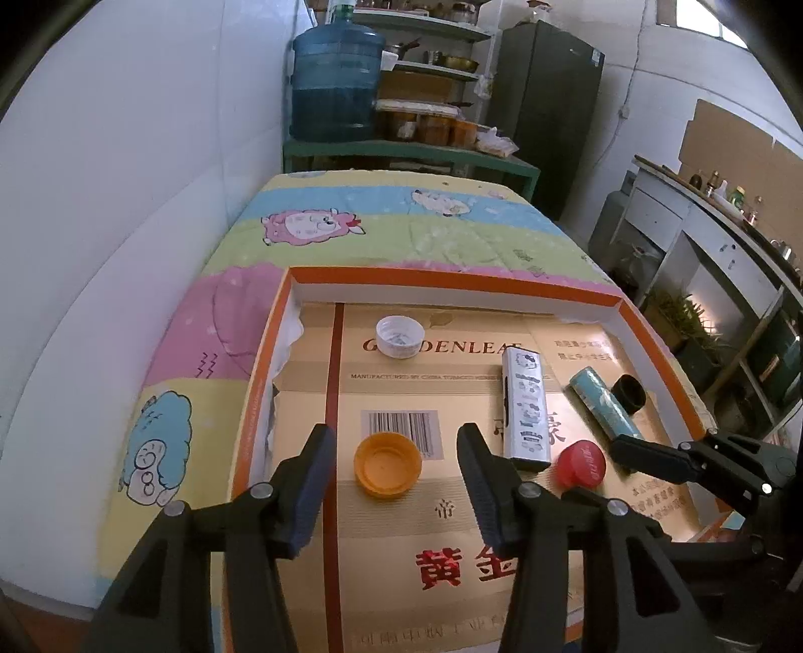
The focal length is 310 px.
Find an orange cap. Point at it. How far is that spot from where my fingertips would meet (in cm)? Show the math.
Where the fingertips would meet: at (396, 429), depth ≈ 13.1 cm
Orange cap: at (386, 459), depth ≈ 13.5 cm
Ahead = object depth - fingertip depth = 13.5 - 13.1 = 0.4 cm
Right of the fingertips ≈ -0.5 cm
Down from the fingertips ≈ 1.5 cm
Total distance = sqrt(ahead^2 + right^2 + down^2) = sqrt(0.4^2 + (-0.5)^2 + 1.5^2) = 1.6 cm
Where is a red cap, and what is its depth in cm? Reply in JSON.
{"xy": [581, 463], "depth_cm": 13.8}
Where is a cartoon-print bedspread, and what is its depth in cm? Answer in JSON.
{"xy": [352, 216], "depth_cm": 35.0}
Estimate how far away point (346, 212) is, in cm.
35.7
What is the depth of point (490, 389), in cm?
18.1
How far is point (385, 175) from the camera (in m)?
0.51
